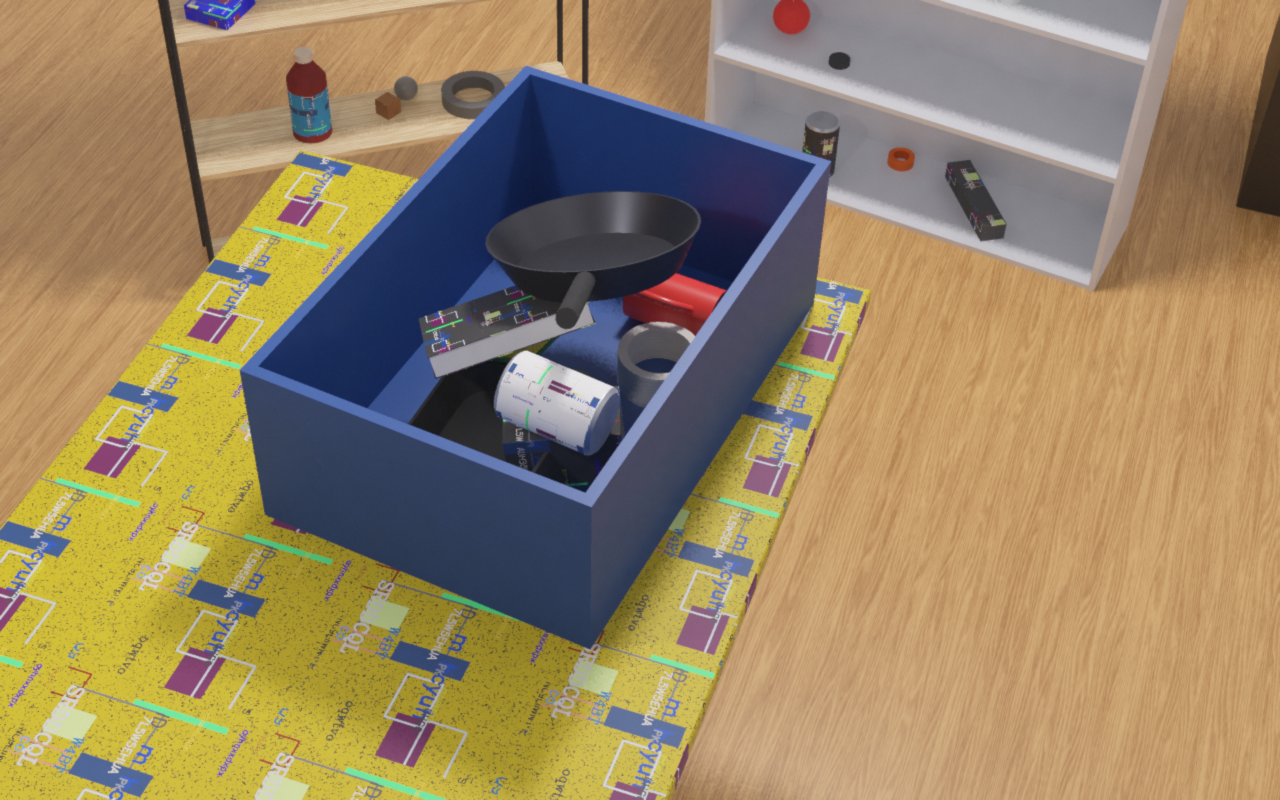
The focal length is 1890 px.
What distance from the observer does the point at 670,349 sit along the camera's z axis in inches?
87.82

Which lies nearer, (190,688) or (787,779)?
(190,688)

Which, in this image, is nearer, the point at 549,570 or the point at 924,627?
the point at 549,570

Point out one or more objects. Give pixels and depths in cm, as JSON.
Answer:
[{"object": "can", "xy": [556, 402], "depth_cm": 188.3}]

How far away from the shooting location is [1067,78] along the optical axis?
3.440 meters

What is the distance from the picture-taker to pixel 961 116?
3.386m

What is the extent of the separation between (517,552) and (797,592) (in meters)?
1.116

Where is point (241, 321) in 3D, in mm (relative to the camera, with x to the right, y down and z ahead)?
(-481, -95, 2276)

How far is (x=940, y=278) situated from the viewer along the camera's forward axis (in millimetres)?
3463

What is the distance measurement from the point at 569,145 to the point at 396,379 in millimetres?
369

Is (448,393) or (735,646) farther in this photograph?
(735,646)

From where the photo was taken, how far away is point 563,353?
224.6 centimetres

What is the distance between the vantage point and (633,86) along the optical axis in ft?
12.673

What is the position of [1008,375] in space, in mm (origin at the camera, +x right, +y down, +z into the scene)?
(642, -43, 3285)

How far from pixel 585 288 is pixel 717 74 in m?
1.730

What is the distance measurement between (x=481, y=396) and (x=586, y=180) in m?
0.360

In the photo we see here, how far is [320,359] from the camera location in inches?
79.78

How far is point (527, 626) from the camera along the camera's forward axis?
195.8 centimetres
